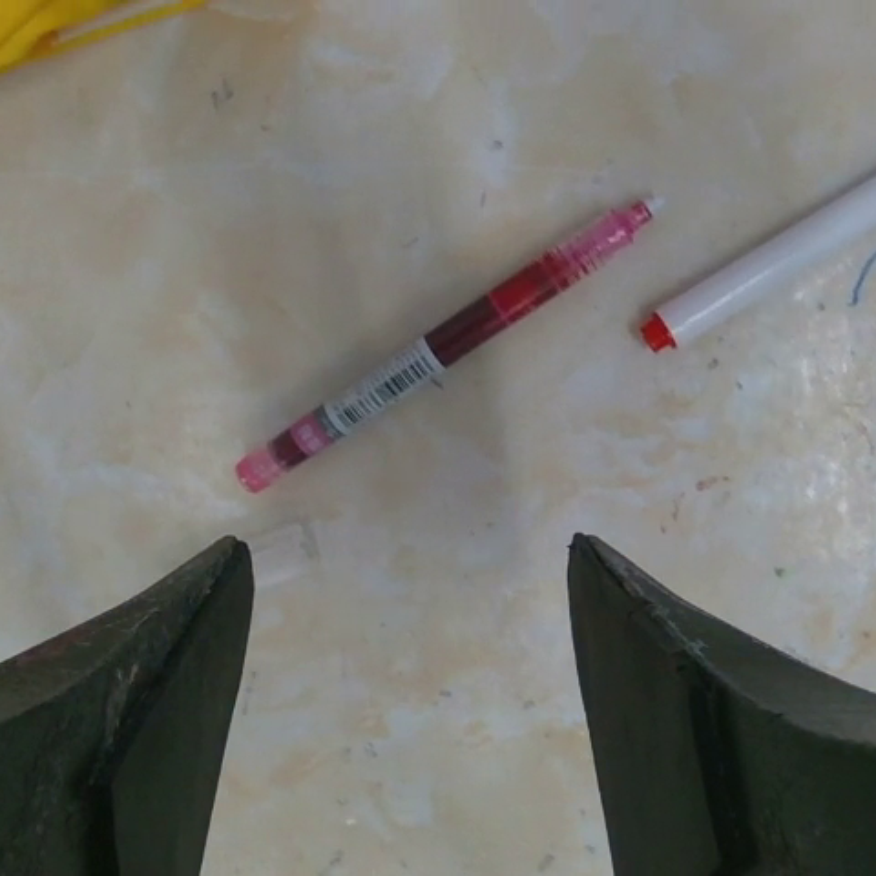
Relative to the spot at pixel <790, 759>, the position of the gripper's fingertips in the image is higher.
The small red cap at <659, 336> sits 7.7 cm from the gripper's fingertips.
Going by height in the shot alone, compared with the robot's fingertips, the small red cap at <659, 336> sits higher.
